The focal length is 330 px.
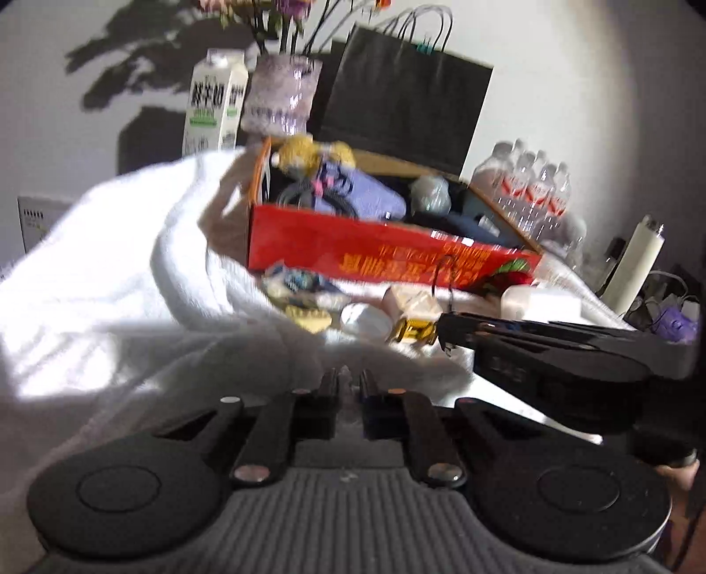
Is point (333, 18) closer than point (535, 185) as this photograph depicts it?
Yes

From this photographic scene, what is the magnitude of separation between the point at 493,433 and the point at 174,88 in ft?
2.56

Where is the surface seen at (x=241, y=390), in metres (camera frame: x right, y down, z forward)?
(-0.059, 0.051, 0.166)

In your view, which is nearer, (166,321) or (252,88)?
(166,321)

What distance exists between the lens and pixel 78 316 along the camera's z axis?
0.576 feet

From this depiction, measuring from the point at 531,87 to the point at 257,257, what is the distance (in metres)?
0.65

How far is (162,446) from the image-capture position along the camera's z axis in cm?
6.1

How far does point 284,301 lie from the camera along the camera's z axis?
25.2 cm

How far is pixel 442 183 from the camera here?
0.44 m

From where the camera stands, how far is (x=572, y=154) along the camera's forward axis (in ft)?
1.89

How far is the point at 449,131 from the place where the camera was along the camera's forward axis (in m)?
0.48

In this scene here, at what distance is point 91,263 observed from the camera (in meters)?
0.21

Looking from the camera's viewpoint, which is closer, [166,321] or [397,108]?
[166,321]

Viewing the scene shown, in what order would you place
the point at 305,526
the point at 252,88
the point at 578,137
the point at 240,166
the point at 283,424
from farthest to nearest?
the point at 578,137 > the point at 252,88 > the point at 240,166 > the point at 283,424 > the point at 305,526

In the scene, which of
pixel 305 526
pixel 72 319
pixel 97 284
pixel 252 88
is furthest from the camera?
pixel 252 88

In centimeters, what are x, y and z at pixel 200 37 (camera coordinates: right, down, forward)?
(-31.1, -53.5, 47.4)

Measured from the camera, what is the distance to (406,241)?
29.1cm

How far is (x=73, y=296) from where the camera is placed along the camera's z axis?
19.0 centimetres

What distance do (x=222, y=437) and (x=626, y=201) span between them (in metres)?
0.98

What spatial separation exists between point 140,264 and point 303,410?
0.24 meters

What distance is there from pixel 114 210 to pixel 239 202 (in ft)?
0.51

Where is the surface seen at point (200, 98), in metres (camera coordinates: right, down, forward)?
(-0.232, -0.305, 0.407)

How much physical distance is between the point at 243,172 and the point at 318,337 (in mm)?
279
